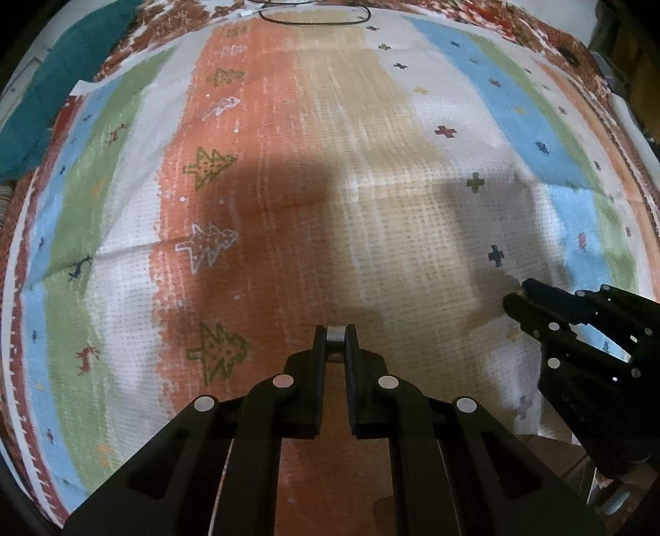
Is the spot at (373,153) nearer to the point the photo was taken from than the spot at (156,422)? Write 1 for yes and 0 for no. 0
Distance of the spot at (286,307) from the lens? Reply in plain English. I'd say 14.0 cm.
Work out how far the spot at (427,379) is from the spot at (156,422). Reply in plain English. Looks like 17.5 cm.
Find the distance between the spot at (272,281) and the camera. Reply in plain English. Maybe 14.4 cm.
